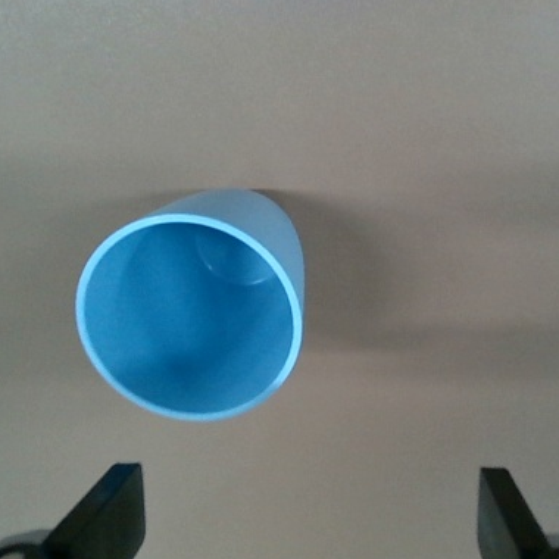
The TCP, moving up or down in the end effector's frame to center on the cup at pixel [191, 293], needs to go 0.037 metres up.
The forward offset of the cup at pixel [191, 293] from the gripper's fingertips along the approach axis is 0.117 metres.
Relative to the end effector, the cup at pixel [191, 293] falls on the left.
